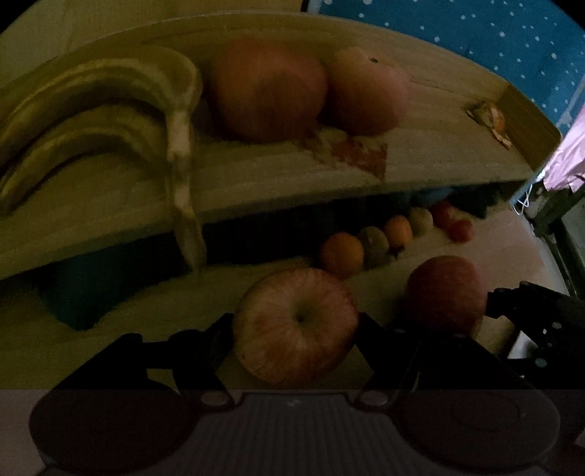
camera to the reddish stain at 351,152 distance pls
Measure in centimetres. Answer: 16.5 cm or so.
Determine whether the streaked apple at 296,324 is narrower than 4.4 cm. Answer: No
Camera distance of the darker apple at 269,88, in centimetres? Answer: Its depth is about 11.8 cm.
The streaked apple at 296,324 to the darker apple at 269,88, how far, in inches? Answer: Around 4.6 in.
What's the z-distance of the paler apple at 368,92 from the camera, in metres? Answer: It's about 0.139 m away.
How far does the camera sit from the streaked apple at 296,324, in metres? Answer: Roughly 0.127 m from the viewpoint.
